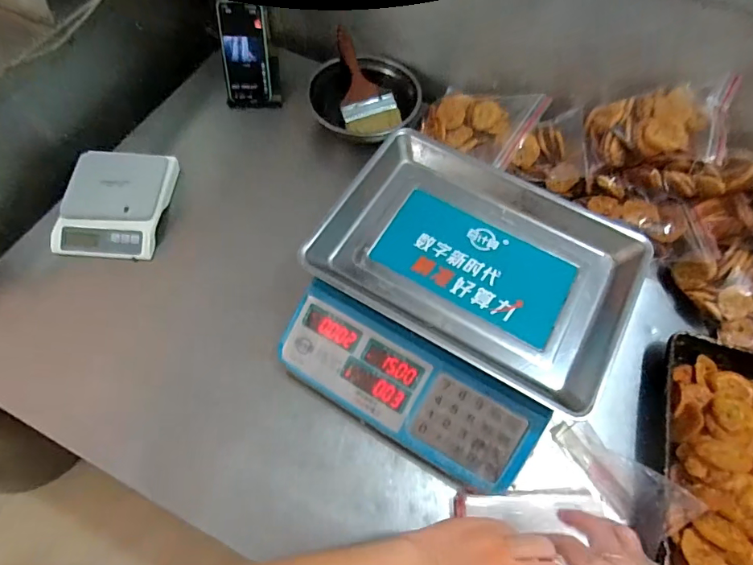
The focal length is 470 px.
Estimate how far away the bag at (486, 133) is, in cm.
77.3
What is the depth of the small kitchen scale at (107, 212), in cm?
74.4
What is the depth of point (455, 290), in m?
0.551
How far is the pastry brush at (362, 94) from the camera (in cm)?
85.6
